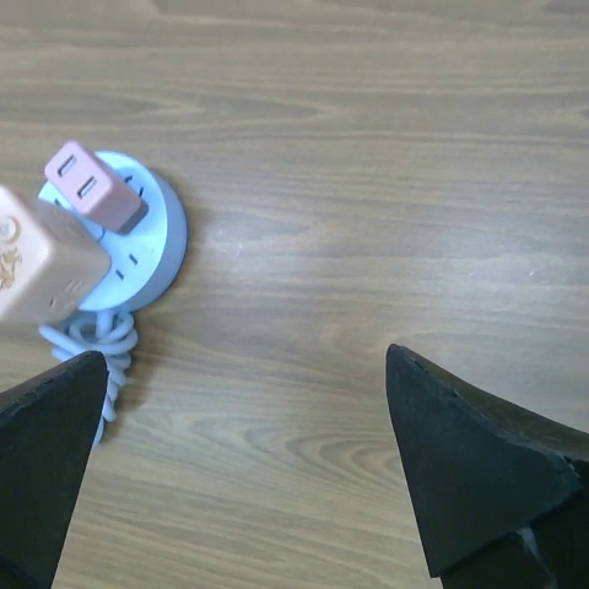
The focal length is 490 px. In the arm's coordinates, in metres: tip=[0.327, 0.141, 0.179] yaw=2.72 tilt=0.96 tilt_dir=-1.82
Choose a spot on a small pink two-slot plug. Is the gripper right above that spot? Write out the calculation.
Small pink two-slot plug: pixel (100, 195)
Spot straight below the gripper: (315, 343)
Error right in the image ≈ -0.098 m
Error up in the image ≈ 0.079 m
Image right, in the arm's axes = (cos(yaw), sin(yaw)) = (cos(2.72), sin(2.72)) = (-0.912, 0.409)
Image up, in the arm's axes = (-sin(yaw), cos(yaw)) = (-0.409, -0.912)
Move = error right × image right + error up × image up = -0.098 × (-0.912, 0.409) + 0.079 × (-0.409, -0.912) = (0.057, -0.112) m
New position = tip + move = (0.327, 0.141) + (0.057, -0.112) = (0.384, 0.029) m
Length of the move = √(0.057² + (-0.112)²) = 0.126 m
Lined up (within 0.02 m)? 0.126 ≥ 0.02, so no
